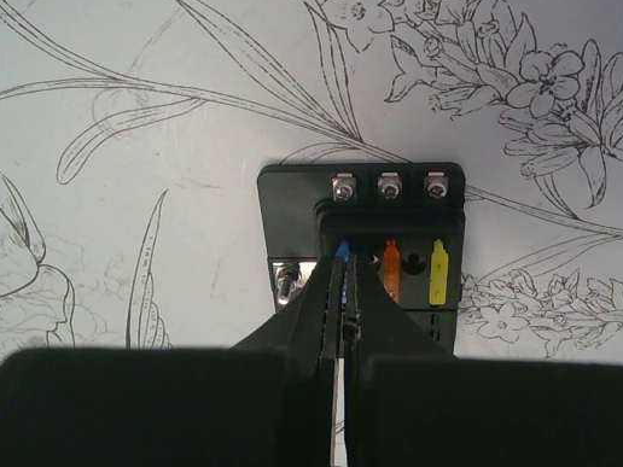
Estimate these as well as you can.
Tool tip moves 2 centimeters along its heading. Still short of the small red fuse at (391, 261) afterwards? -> No.
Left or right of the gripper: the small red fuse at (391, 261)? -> right
